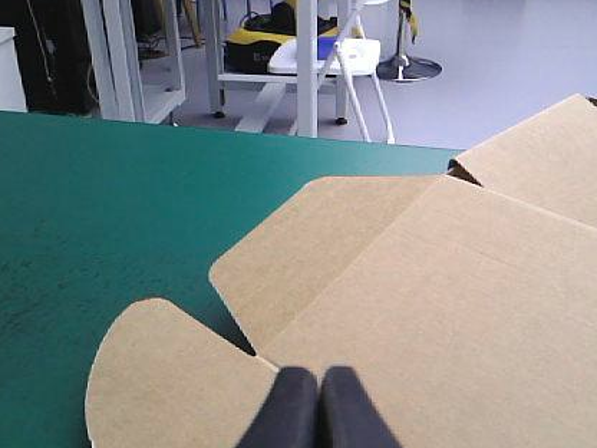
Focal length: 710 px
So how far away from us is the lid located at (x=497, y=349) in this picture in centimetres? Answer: 37.1
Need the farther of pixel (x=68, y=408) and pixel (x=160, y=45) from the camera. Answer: pixel (x=160, y=45)
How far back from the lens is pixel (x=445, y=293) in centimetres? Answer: 40.7
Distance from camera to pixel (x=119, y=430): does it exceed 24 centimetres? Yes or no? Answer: Yes
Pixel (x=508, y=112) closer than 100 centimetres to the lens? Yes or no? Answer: No
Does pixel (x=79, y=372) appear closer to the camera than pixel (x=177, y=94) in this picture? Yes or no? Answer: Yes
